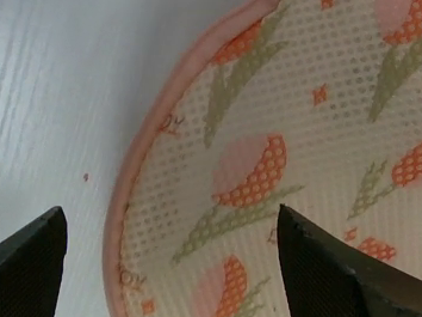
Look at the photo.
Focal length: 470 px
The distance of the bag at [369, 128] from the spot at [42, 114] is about 128 millimeters.
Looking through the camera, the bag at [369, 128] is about 161 millimeters away.
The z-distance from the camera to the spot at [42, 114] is 191 millimeters.
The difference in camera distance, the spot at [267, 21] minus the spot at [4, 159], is -35 millimeters.
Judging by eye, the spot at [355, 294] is 88 millimeters from the camera.
